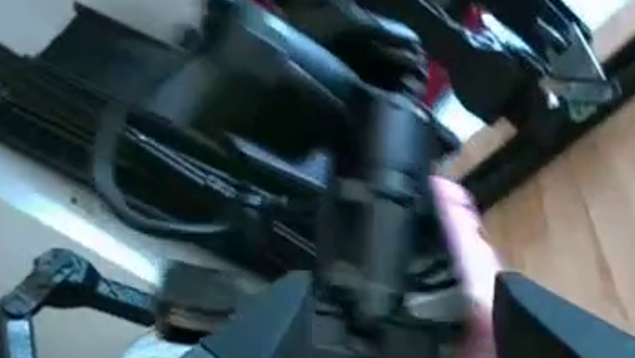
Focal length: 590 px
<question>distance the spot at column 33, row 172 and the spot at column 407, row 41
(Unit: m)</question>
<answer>Estimated: 3.158 m.</answer>
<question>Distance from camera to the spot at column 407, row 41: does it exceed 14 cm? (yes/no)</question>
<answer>yes</answer>
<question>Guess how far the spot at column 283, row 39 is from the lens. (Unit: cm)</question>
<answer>About 25.1 cm.</answer>
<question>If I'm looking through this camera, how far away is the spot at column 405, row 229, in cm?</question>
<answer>Around 25.3 cm.</answer>
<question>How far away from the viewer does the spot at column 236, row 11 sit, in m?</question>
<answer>0.257 m or so.</answer>
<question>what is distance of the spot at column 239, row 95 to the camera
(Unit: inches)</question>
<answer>The depth is 9.8 in.</answer>
